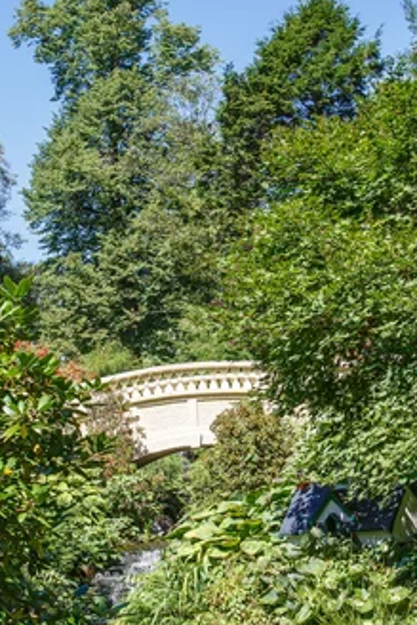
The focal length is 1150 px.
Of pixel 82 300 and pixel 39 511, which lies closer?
pixel 39 511

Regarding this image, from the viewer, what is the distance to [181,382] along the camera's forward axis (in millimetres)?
27203

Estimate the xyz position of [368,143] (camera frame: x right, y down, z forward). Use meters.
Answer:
(1.79, -1.88, 12.91)

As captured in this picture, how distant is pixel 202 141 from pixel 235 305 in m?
19.6

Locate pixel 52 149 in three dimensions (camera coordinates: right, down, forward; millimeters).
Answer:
(-5124, -5334, 37962)

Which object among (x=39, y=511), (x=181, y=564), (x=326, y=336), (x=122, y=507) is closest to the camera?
(x=39, y=511)

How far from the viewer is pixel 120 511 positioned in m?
24.1

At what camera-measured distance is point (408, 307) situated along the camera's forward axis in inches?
429

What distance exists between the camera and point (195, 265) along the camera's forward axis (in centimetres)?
3179

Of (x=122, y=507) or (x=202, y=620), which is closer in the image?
(x=202, y=620)

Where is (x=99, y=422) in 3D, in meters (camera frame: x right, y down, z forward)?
(-2.43, 2.45, 25.60)

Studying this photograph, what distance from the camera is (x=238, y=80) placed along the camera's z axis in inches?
1257

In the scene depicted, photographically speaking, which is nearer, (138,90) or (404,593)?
(404,593)

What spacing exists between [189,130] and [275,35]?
5582 millimetres

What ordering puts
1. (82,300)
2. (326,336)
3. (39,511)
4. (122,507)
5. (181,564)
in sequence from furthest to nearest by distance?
(82,300)
(122,507)
(181,564)
(326,336)
(39,511)

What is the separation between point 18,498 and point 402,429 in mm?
6635

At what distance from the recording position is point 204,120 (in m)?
37.6

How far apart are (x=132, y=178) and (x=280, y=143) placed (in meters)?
23.1

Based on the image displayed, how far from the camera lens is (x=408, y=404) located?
11311 mm

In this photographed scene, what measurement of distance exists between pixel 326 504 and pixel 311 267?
3380 mm

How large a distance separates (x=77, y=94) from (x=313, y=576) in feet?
98.3

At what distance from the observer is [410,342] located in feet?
36.7

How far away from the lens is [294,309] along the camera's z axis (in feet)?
38.5
